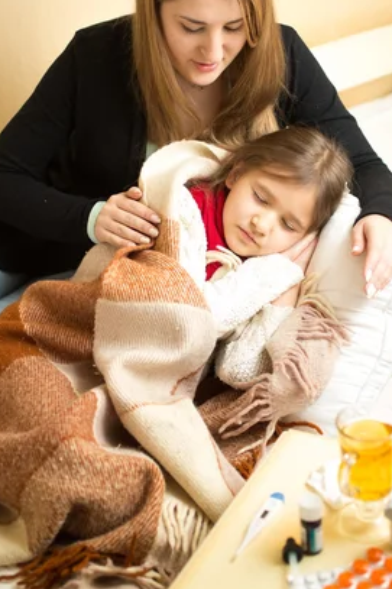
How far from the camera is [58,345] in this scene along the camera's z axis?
4.43ft

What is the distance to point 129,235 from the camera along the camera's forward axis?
140 centimetres

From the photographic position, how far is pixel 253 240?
1.46m

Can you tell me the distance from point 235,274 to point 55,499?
47cm

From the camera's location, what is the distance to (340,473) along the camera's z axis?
40.9 inches

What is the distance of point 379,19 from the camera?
2.62 m

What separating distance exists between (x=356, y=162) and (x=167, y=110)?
1.18 ft

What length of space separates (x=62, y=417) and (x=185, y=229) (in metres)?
0.38

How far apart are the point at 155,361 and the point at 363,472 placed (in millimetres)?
373

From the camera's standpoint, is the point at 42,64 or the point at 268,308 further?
the point at 42,64

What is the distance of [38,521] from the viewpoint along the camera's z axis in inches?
45.3

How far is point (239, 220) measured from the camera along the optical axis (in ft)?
4.79

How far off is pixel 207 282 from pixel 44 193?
352 millimetres

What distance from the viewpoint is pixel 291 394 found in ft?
4.34

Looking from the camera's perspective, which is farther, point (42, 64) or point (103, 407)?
point (42, 64)

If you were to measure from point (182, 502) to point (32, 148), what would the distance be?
0.73 metres

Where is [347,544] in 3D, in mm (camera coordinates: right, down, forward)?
(163, 269, 995)

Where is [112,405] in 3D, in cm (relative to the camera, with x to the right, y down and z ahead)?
(-12, 15, 128)

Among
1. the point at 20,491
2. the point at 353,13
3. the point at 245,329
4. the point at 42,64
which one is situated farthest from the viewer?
the point at 353,13

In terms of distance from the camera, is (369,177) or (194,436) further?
(369,177)

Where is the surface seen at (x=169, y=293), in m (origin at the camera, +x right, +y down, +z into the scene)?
(-0.04, 0.00, 1.29)

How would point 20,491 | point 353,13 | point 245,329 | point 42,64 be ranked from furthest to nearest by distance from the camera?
point 353,13
point 42,64
point 245,329
point 20,491

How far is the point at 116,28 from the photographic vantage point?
5.40ft
